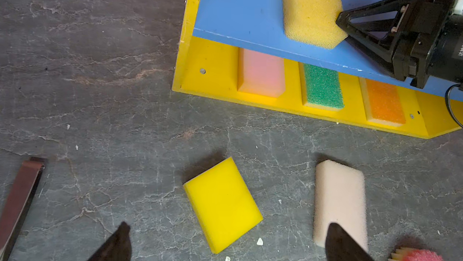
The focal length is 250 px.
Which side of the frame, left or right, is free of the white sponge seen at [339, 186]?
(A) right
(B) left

B

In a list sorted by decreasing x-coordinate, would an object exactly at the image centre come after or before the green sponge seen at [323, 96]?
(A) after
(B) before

A

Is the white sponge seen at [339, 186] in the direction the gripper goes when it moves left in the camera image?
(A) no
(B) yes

A

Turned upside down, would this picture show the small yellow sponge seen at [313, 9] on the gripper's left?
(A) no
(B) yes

B

